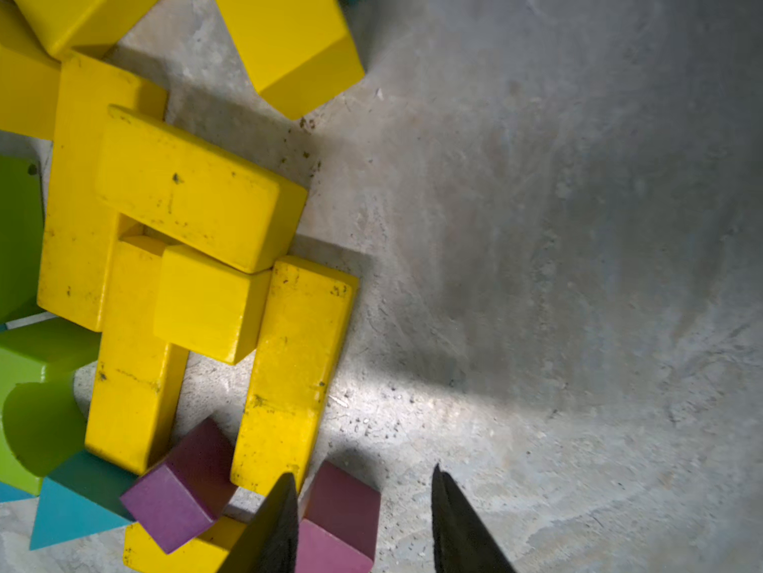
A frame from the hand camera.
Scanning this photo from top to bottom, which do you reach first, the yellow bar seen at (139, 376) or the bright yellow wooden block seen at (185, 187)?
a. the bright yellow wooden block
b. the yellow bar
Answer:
a
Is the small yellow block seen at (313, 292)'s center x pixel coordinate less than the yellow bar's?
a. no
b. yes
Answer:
a
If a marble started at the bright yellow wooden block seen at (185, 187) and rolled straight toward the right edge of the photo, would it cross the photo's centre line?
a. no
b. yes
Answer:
b
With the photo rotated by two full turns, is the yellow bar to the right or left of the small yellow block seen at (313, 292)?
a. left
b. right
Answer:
a
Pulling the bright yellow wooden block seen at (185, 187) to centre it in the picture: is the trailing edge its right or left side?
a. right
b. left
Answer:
b
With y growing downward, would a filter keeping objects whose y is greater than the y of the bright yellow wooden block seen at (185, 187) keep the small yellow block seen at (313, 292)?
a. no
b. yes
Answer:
b
